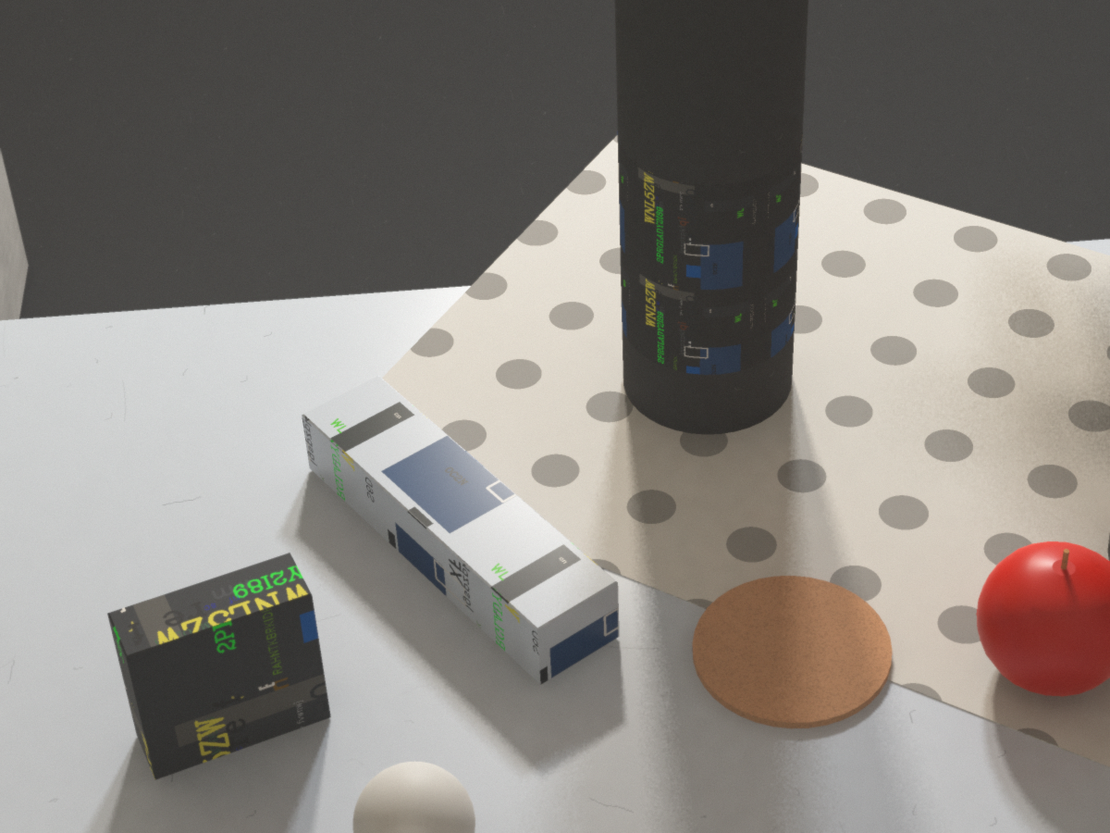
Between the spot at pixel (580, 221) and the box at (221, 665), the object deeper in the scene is the spot at pixel (580, 221).
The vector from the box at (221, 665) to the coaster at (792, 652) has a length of 26 centimetres.
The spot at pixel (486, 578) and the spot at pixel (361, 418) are 13 centimetres apart.
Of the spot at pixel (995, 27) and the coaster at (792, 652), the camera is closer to the coaster at (792, 652).
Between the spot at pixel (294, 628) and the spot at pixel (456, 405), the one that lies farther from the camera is the spot at pixel (456, 405).
